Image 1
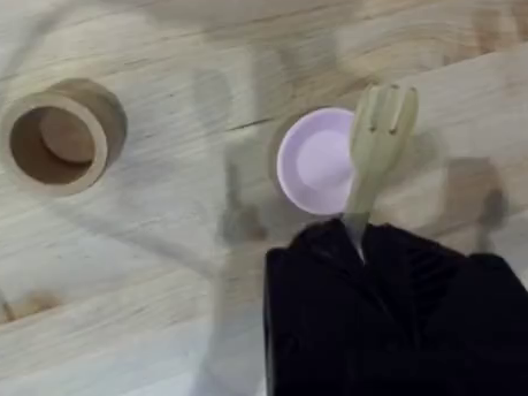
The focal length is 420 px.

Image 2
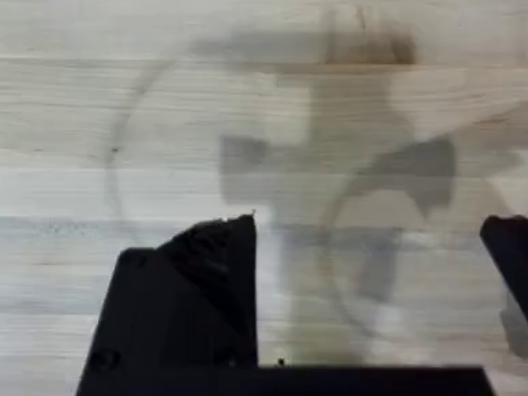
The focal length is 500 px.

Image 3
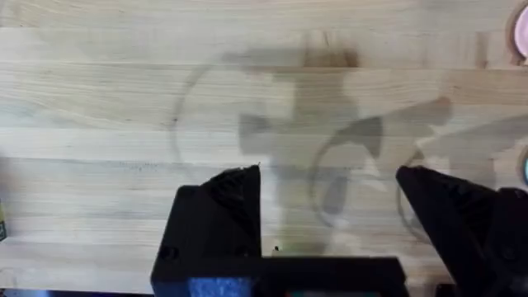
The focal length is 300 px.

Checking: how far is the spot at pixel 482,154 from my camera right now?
41.7 cm.
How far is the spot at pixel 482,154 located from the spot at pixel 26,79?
64.7 cm.
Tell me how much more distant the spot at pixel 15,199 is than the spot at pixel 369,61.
6.8 cm.
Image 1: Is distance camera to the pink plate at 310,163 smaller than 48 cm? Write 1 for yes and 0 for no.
1
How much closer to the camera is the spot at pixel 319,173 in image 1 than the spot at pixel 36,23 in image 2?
9.2 cm.
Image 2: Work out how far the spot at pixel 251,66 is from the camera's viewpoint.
40.9 cm.
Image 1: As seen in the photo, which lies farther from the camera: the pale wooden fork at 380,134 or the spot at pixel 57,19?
The spot at pixel 57,19.
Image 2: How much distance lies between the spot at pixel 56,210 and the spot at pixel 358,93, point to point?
28.2 cm.
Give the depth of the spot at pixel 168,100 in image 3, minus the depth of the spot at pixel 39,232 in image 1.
12.4 cm.
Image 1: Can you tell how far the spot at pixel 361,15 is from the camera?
29.6 cm.
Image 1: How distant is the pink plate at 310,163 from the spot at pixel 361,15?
10.9 cm.
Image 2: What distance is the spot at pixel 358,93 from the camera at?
41.1 cm.
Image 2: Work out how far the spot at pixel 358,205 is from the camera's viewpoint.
43.1 cm.
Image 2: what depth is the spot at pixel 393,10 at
39.7 cm.
